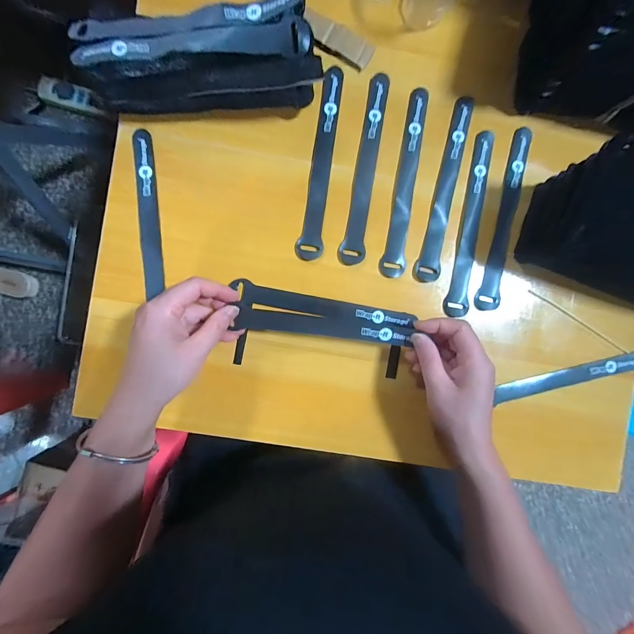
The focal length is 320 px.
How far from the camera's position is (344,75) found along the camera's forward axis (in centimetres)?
34.6

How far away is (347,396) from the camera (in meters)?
0.340

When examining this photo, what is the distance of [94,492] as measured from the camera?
24.1 cm

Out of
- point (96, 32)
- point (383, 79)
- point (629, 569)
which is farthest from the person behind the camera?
point (629, 569)

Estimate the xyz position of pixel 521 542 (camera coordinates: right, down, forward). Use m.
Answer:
(0.181, 0.200, 0.281)

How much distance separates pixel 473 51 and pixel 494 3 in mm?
71

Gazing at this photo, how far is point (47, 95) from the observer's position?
851 mm

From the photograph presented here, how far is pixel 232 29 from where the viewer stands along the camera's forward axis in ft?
0.913

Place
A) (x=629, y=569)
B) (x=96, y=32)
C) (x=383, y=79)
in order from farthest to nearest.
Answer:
(x=629, y=569) → (x=383, y=79) → (x=96, y=32)

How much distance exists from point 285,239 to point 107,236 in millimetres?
187

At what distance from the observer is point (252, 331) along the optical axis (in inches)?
13.17

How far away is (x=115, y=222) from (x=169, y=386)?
20.1 cm

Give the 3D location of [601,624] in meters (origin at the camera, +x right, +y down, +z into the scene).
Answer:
(0.992, 1.071, 1.101)

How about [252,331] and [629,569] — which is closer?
[252,331]

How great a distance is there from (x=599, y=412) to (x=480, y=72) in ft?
1.412

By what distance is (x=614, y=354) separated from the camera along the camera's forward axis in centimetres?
35.3

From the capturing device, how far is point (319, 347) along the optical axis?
13.56 inches

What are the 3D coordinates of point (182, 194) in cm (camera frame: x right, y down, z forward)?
(-14.2, -12.9, 33.4)

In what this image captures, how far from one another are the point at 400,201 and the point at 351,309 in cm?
12.9

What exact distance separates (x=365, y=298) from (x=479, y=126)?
0.766 feet

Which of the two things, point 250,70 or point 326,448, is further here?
point 326,448

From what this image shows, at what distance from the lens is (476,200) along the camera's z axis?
0.351 m
